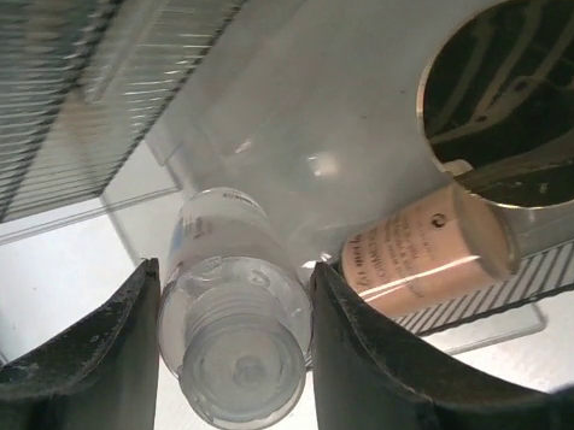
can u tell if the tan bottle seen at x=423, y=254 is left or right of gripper right
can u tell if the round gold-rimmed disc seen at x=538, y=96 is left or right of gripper right
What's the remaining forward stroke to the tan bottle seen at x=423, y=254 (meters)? 0.015
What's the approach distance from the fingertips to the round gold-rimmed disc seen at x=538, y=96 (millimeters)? 23
